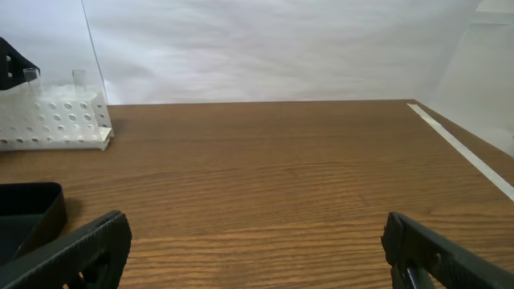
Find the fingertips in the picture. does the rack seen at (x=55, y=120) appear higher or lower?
Higher
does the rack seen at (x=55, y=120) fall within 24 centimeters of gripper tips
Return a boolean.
False
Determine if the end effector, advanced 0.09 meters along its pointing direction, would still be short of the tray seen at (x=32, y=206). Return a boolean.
True
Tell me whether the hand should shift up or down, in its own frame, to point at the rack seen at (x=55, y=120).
Down
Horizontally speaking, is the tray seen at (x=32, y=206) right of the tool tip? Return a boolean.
False
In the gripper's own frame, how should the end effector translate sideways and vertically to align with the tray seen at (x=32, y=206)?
26.7 centimeters left, 13.4 centimeters down
